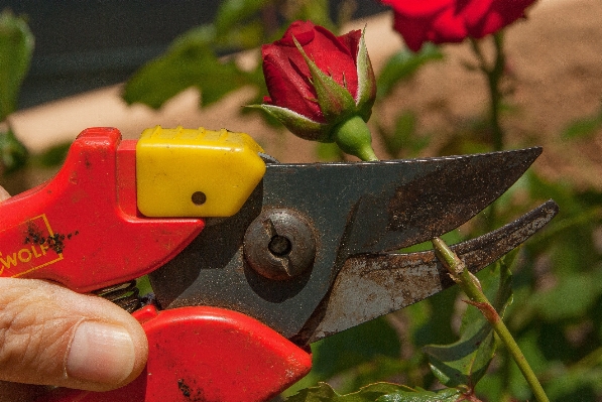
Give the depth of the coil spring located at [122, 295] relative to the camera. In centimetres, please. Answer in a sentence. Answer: The z-distance from the camera to the coil spring located at [122, 295] is 27.4 cm.
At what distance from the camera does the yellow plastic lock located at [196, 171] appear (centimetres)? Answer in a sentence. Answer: Relative to the camera, the yellow plastic lock located at [196, 171] sits at a depth of 25.2 cm.
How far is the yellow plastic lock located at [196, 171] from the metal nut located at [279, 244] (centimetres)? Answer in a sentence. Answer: Taking depth into account, the yellow plastic lock located at [196, 171] and the metal nut located at [279, 244] are 2.6 cm apart.
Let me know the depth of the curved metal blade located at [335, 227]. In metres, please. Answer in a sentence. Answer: Relative to the camera, the curved metal blade located at [335, 227] sits at a depth of 0.260 m.
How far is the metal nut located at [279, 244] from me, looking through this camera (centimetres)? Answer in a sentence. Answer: The range from the camera to the metal nut located at [279, 244] is 26.0 cm.
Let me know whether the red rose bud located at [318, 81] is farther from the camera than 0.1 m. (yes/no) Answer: Yes.
